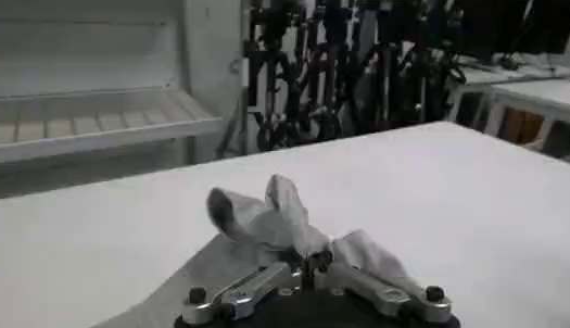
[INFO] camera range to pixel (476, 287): 37.1 centimetres
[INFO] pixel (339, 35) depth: 130.8 centimetres
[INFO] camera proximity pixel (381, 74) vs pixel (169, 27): pixel (169, 27)
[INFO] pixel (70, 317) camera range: 30.6 centimetres
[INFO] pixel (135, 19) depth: 112.3 centimetres
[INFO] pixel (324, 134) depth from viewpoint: 138.7 centimetres
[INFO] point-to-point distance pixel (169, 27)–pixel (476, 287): 115.4 centimetres
